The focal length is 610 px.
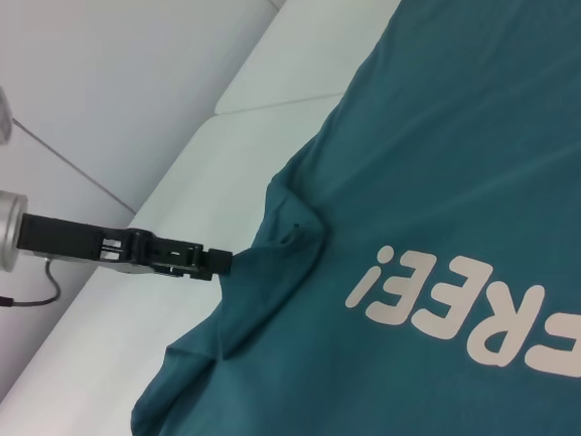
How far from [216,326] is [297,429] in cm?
14.0

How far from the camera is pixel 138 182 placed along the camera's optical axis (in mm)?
894

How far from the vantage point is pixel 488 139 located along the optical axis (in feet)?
1.376

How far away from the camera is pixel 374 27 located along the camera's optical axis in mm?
675

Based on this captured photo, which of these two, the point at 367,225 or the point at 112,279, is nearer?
the point at 367,225

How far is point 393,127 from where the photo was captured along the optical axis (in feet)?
1.682

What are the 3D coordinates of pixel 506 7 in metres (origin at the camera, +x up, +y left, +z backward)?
(0.172, -0.176, -0.504)

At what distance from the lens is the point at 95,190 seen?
0.860m

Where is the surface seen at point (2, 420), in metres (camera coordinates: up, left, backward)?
(-0.237, 0.337, -0.717)

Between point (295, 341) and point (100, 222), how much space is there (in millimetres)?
526

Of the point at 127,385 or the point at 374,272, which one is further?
the point at 127,385

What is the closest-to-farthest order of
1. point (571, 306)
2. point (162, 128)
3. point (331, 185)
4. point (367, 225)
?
point (571, 306) → point (367, 225) → point (331, 185) → point (162, 128)

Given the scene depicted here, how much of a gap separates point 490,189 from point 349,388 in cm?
15.2

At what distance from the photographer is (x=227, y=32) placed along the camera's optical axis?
940 mm

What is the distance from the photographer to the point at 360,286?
16.44 inches

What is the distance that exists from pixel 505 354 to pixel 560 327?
2.9 cm

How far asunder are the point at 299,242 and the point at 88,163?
0.472 metres

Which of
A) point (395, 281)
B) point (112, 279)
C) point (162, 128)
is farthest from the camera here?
point (162, 128)

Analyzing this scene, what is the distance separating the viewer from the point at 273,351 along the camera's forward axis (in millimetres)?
438

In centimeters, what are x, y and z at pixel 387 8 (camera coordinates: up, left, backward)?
(23.2, -10.7, -68.2)

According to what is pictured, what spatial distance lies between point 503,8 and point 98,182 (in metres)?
0.583

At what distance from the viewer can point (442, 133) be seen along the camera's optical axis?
0.459 metres

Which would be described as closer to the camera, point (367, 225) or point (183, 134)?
point (367, 225)
